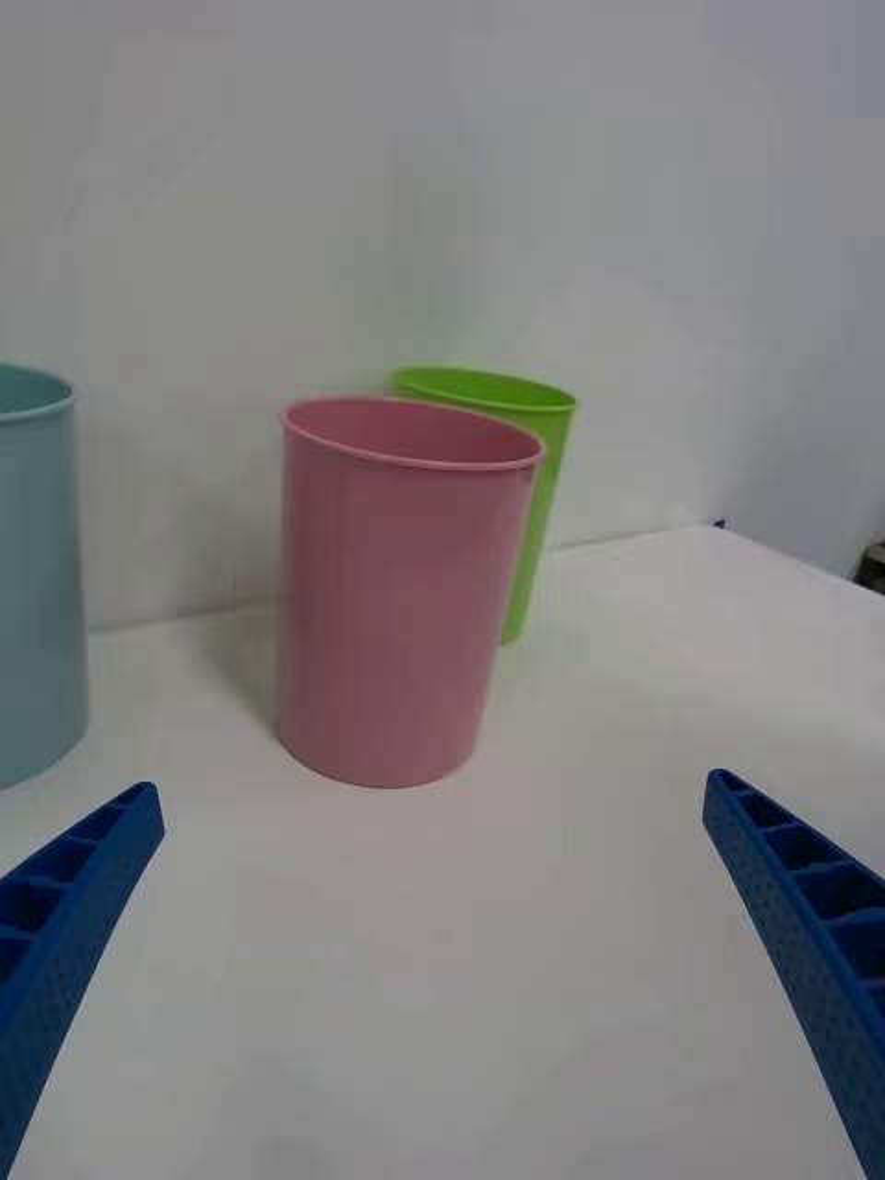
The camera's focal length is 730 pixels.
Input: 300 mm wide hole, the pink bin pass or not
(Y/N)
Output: Y
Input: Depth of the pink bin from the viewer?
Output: 395 mm
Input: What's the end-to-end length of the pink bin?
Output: 267 mm
